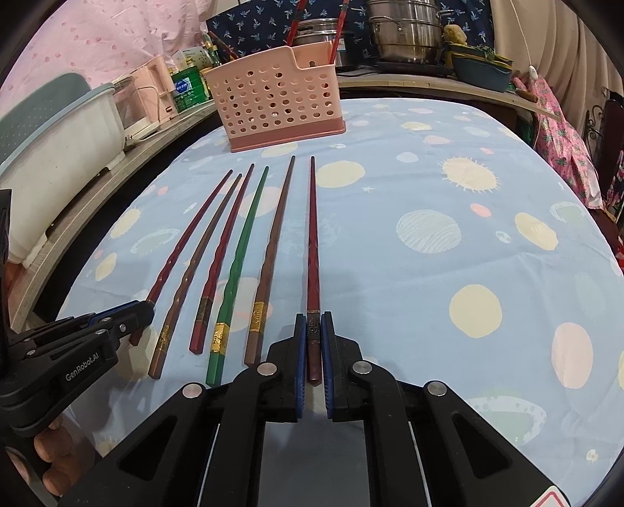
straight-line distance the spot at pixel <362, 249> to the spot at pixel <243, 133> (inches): 11.1
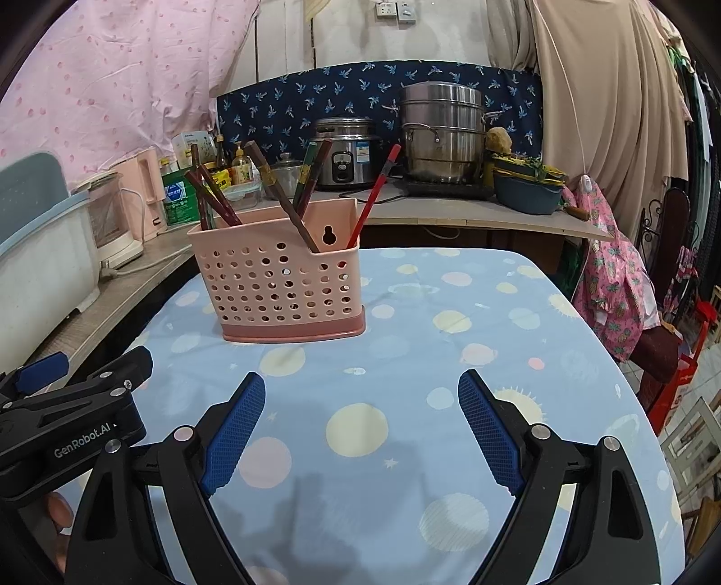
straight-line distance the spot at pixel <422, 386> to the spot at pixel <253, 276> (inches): 8.1
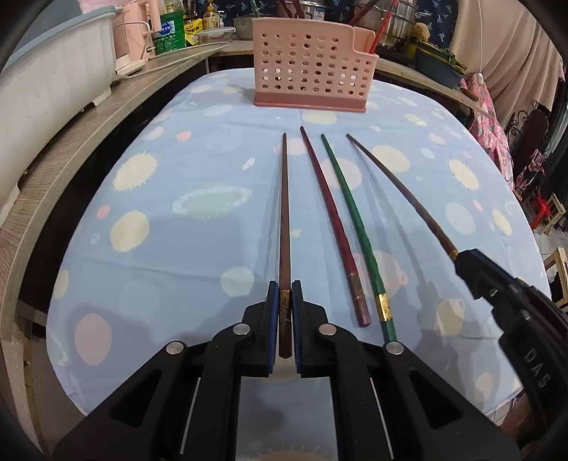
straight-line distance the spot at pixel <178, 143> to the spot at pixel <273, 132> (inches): 4.9
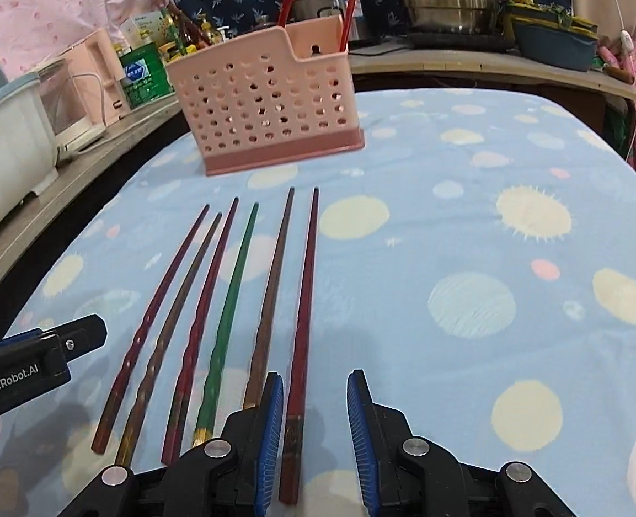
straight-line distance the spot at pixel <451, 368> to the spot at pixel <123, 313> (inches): 9.0
